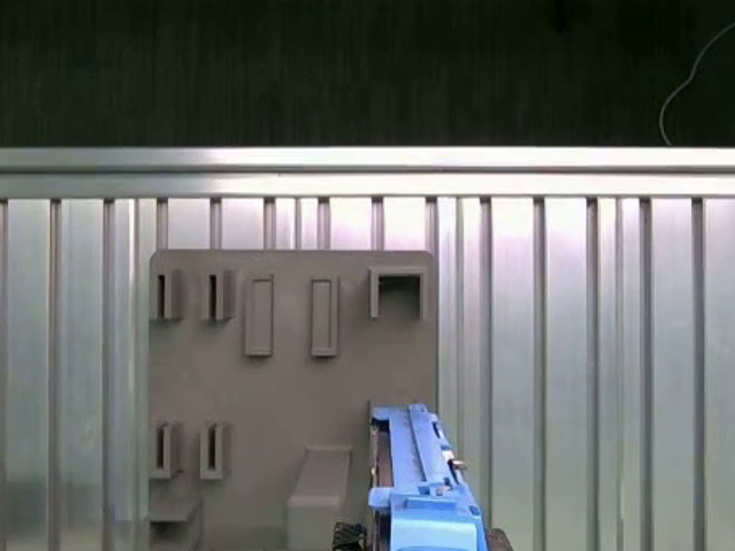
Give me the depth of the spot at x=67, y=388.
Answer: Depth: 471 millimeters.
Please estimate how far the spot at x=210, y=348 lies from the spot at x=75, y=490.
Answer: ~148 millimeters
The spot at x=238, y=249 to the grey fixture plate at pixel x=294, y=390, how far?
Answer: About 109 millimeters apart.
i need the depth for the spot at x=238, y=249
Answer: 466 millimeters.
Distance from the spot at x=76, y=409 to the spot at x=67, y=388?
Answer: Around 17 millimeters.
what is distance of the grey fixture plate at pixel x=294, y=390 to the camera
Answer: 459 millimeters.
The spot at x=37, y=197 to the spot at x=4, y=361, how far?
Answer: It's about 123 millimeters.
